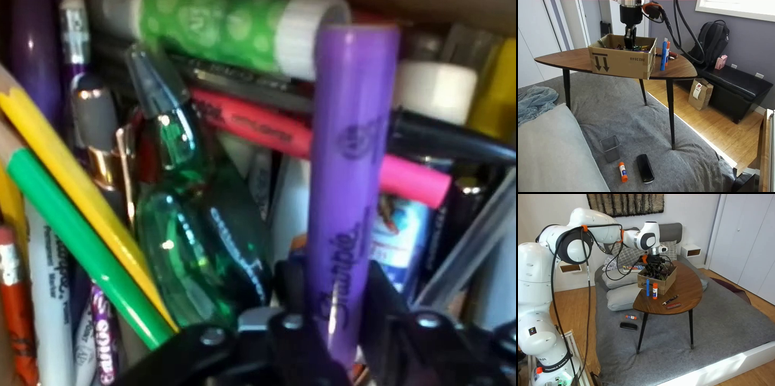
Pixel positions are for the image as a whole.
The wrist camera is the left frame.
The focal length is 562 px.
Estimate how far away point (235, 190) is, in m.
0.158
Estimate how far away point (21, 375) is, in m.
0.195
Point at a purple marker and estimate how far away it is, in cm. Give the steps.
Pixel: (355, 121)
Edges: (309, 194), (376, 201)
Apparent size = √((376 - 309)² + (201 - 194)²) = 67 px
Real size ≈ 1.6 cm
Distance = focal length · real size / apparent size = 562 · 1.6 / 67 = 13.4 cm
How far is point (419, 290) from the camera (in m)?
0.174
